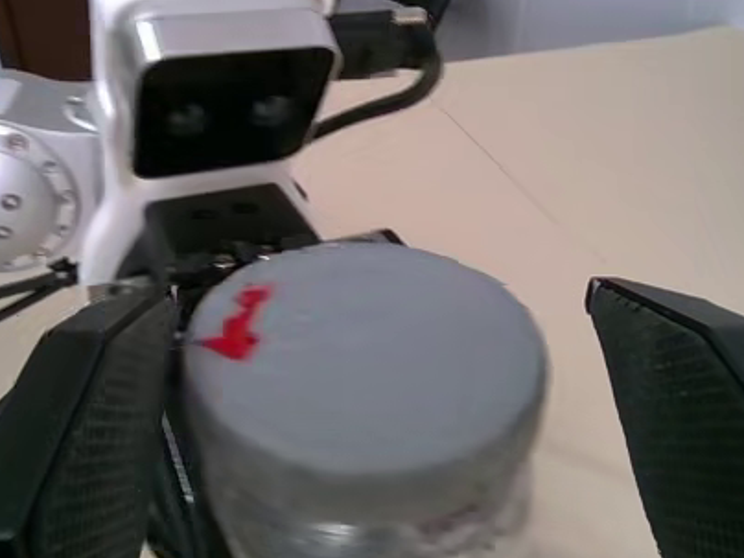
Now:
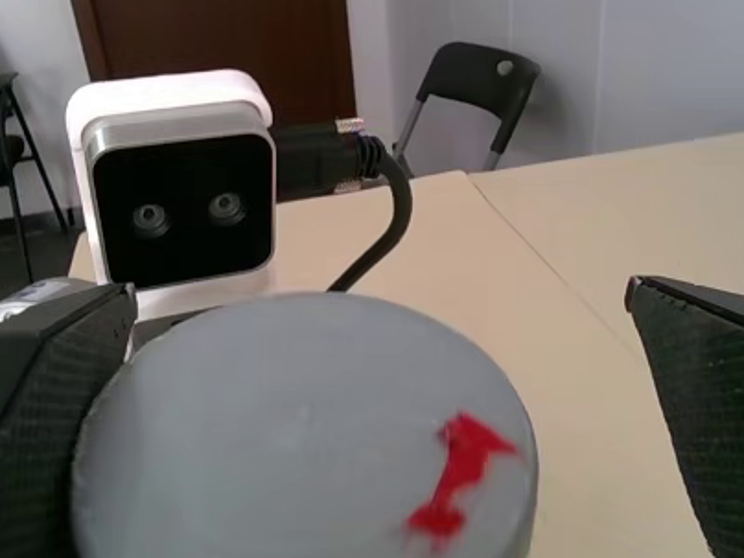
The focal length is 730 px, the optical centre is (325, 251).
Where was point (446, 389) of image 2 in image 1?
moved
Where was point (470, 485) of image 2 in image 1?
moved
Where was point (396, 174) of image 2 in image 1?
moved
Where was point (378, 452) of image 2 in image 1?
moved
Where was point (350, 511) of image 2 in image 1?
moved
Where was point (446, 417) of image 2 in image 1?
moved
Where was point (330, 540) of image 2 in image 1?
moved
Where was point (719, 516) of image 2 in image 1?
on the gripper
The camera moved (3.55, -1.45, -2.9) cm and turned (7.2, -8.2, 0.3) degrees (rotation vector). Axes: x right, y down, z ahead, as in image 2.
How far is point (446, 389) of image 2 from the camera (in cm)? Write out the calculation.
In image 1: it moved, so can't triangulate
Estimated depth ≈ 7.9 cm
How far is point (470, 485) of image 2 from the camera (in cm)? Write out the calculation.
In image 1: it moved, so can't triangulate
Estimated depth ≈ 6.9 cm
